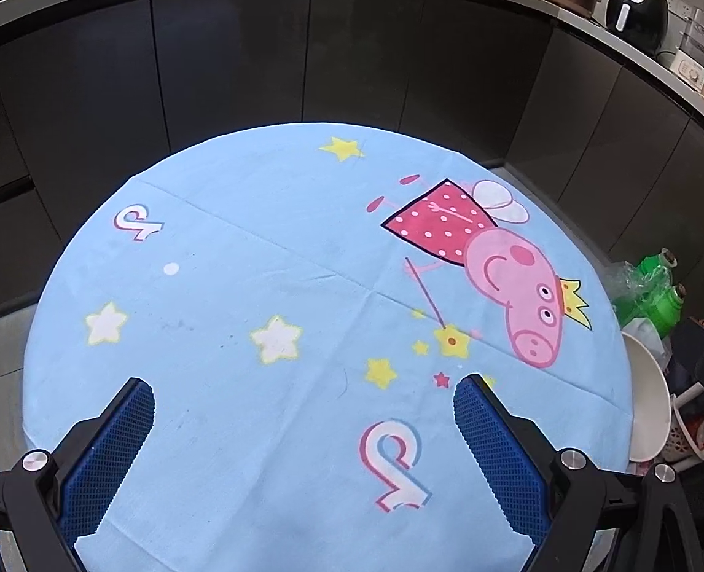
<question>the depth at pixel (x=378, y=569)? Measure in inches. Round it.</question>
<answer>Somewhere near 7 inches.</answer>
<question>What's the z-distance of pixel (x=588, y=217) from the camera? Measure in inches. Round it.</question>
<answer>Looks like 50 inches.</answer>
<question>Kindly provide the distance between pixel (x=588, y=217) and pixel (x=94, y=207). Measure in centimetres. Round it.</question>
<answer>166 centimetres</answer>
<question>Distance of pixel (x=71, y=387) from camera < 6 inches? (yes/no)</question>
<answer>No.</answer>
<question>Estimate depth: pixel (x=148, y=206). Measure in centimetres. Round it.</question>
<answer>Estimated at 33 centimetres.</answer>
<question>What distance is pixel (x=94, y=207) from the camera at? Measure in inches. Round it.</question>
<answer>About 29 inches.</answer>
